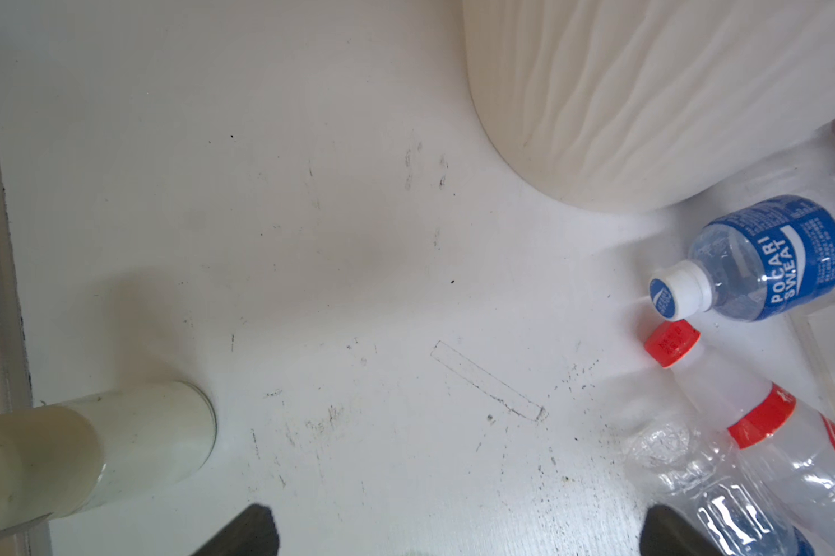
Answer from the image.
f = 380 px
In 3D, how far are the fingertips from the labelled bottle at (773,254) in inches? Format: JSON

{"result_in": 8.4}

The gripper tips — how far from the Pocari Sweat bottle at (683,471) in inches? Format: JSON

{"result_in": 6.4}

